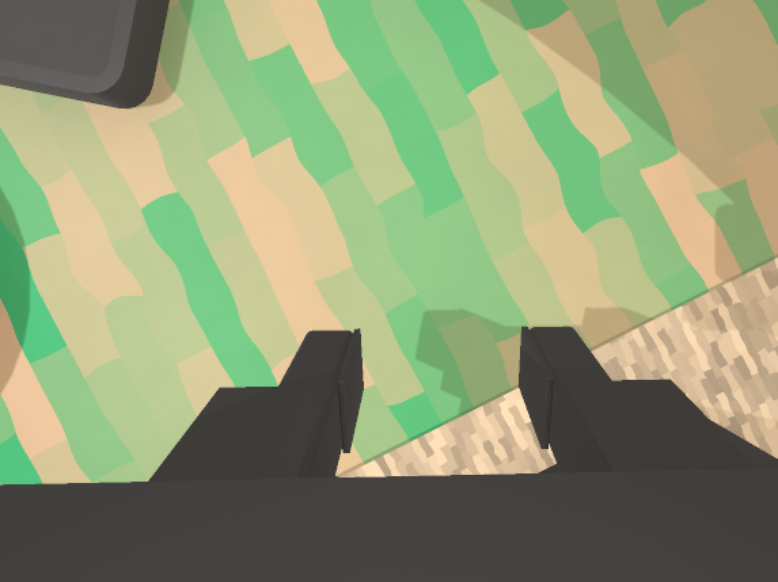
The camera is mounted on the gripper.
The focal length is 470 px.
I want to know the distance between the gripper fingertips and the tray at (x=79, y=12).
Answer: approx 18.8 cm
I want to know the distance between the gripper fingertips and the point at (x=112, y=400).
Answer: approx 13.8 cm
I want to know the distance between the gripper fingertips and the point at (x=169, y=419).
Answer: approx 11.9 cm
I want to know the distance between the gripper fingertips and the point at (x=409, y=29).
Answer: approx 12.6 cm
